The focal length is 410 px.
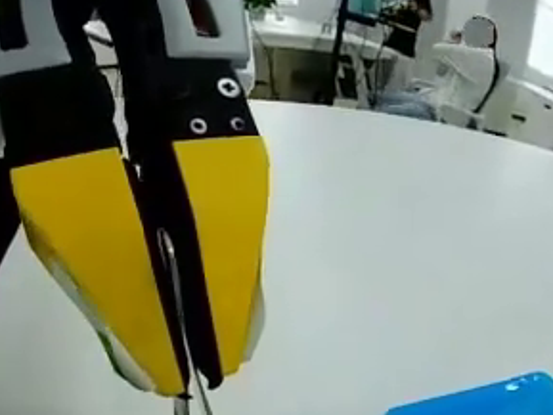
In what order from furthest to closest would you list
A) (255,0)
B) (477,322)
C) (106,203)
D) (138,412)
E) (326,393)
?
(255,0) → (477,322) → (326,393) → (138,412) → (106,203)

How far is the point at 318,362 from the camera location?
0.760 feet

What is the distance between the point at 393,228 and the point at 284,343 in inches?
7.55

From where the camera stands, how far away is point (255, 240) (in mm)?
78

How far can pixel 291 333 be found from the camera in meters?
0.250

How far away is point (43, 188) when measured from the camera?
0.063 metres

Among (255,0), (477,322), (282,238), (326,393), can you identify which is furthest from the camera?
(255,0)

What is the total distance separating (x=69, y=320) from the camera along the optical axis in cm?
22.6

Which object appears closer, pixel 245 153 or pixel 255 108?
pixel 245 153

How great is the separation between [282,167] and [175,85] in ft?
1.255

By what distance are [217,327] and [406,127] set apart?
71.2 centimetres

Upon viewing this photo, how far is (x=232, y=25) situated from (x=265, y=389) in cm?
18.7

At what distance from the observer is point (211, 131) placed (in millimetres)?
81

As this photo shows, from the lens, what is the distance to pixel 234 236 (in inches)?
2.99

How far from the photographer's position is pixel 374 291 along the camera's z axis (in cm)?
29.8

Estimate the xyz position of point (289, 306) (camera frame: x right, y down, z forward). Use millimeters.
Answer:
(10, 67, 271)

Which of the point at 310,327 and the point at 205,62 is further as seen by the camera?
the point at 310,327

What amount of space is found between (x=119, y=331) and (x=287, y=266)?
0.813 feet

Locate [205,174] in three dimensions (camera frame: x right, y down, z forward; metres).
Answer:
(-0.013, -0.006, 0.077)

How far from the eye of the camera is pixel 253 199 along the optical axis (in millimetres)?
80

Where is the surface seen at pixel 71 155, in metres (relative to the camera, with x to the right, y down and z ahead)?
(-0.037, -0.011, 0.067)

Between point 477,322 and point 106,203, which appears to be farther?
point 477,322

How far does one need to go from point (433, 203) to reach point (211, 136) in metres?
0.418
